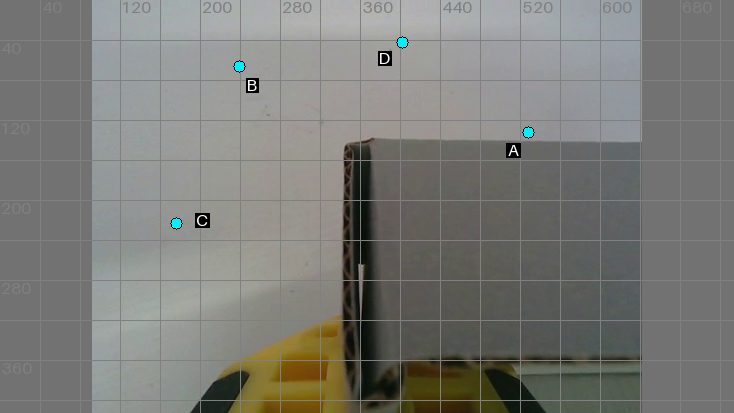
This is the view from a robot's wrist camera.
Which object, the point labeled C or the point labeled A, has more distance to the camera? point labeled A
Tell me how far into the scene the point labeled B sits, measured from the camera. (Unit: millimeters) 226
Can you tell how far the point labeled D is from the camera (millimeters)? 271
